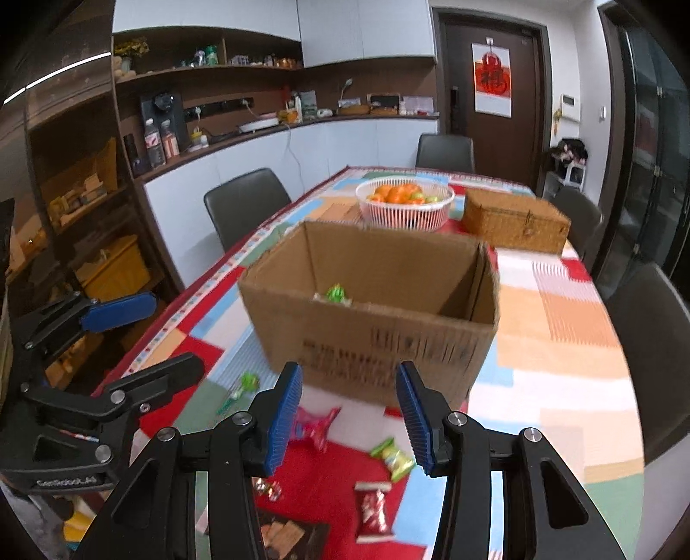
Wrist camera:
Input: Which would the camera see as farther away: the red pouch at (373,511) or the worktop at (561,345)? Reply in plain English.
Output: Measured from the camera, the farther of the red pouch at (373,511) and the worktop at (561,345) is the worktop.
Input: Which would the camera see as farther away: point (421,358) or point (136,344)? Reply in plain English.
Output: Measured from the camera, the farther of point (421,358) and point (136,344) is point (136,344).
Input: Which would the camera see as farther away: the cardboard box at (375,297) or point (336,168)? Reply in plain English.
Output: Measured from the camera, the farther of the cardboard box at (375,297) and point (336,168) is point (336,168).
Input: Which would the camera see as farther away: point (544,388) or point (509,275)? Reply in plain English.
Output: Measured from the camera, the farther of point (544,388) and point (509,275) is point (509,275).
